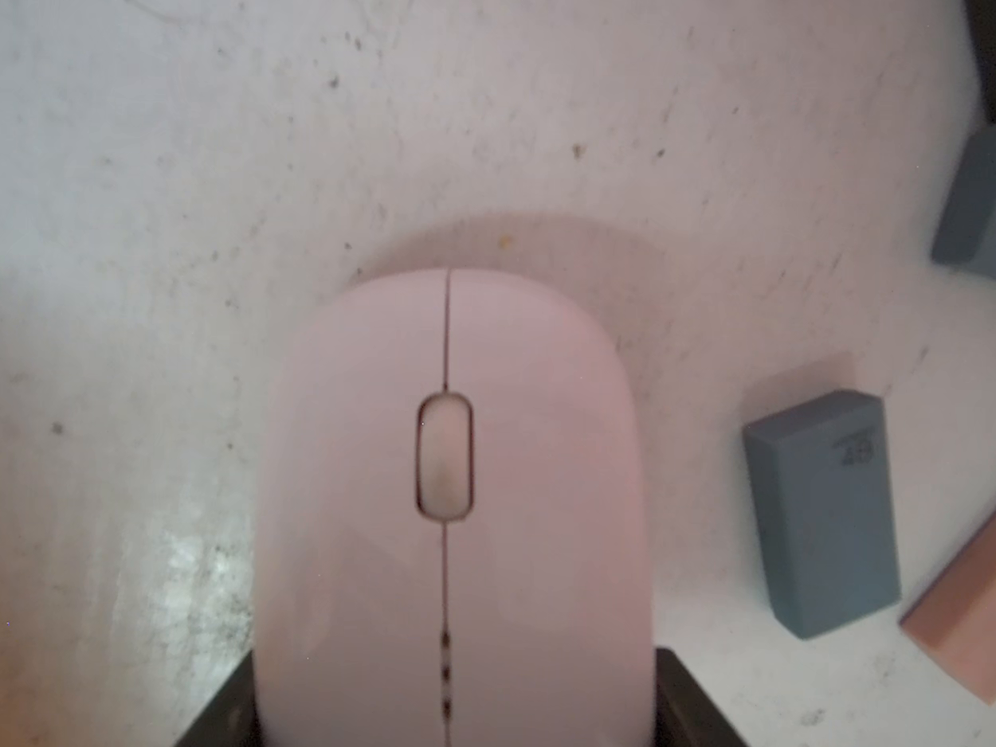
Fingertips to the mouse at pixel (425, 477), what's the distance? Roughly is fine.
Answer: 4 cm
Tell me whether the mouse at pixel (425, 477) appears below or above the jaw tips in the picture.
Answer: above
